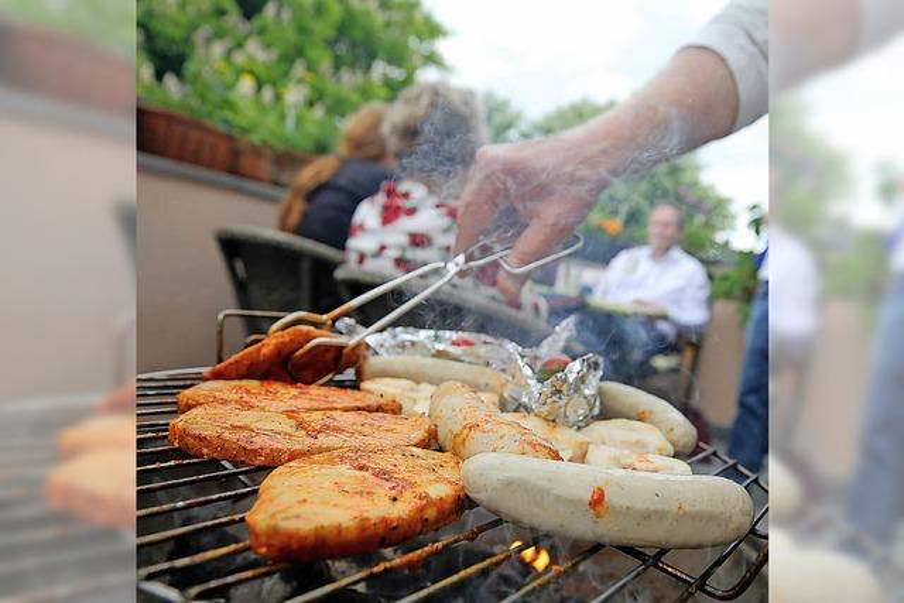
(1) What's the z-distance of the grill tongs from the camera, in mm? No need to be exact.
Solution: 636
(2) I'd like the distance from the camera to the grilled meat @ (288, 432). Give it in mm. No need to be exact.
Solution: 477
(3) What is the maximum extent of the grilled meat @ (288, 432), in mm? No need to be exact.
Solution: 140
(4) Width of the white sausage @ (609, 503) please. Give it in mm. No need to be exact.
Solution: 34
(5) what length is the white sausage @ (609, 503)
Give it in mm. No need to be exact.
Solution: 134
